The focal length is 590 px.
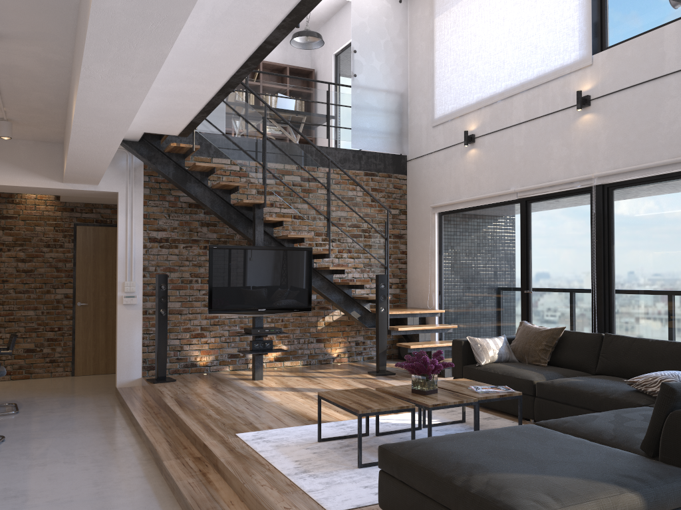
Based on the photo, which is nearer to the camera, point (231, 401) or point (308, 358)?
point (231, 401)

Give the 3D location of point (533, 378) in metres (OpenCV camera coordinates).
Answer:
(1.55, 0.92, 4.73)

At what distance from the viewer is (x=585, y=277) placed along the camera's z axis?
5817mm

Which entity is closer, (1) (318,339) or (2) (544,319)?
(2) (544,319)

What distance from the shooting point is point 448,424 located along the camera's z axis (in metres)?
4.63

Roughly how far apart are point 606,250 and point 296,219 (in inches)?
151

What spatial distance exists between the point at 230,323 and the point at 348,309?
4.95ft

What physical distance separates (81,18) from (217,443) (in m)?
2.79

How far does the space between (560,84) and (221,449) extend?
4.80 metres

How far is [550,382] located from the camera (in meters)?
4.56

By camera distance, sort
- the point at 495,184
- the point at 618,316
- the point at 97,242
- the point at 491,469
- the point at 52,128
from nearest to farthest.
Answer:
1. the point at 491,469
2. the point at 618,316
3. the point at 52,128
4. the point at 495,184
5. the point at 97,242

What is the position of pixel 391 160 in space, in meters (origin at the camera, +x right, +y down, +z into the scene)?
(0.73, -1.49, 8.47)

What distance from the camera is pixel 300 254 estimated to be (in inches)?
267

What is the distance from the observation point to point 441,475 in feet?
8.03

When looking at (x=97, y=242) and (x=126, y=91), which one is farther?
(x=97, y=242)

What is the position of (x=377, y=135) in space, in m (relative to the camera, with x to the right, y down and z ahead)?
(0.52, -1.81, 8.31)

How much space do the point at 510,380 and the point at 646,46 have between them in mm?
3149

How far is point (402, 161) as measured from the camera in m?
8.55

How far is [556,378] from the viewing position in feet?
15.7

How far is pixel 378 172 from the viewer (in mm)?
8366

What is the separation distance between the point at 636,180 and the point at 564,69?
57.0 inches

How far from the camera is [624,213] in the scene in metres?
5.43

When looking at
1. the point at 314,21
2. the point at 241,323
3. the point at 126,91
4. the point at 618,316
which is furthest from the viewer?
the point at 314,21
